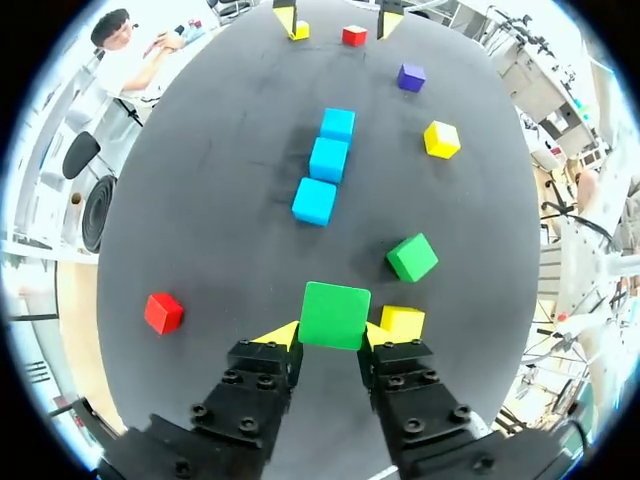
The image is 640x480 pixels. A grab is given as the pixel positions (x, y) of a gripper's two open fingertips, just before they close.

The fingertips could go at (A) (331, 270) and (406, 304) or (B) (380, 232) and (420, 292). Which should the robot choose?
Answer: B

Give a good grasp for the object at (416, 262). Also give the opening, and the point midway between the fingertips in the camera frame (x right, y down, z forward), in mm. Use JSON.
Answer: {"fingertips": [[374, 277], [433, 236]], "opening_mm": 74, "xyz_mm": [72, 11, 188]}

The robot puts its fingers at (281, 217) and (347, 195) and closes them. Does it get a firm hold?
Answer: Yes

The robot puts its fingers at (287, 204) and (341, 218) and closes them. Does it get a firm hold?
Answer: Yes

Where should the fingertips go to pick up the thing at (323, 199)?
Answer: [[288, 198], [343, 214]]

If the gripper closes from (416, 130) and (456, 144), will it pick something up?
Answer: Yes

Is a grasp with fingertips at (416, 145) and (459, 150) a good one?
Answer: Yes

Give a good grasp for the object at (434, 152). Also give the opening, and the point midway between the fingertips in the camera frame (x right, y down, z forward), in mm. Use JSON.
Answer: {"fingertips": [[416, 147], [460, 159]], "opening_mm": 63, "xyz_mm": [129, -106, 204]}

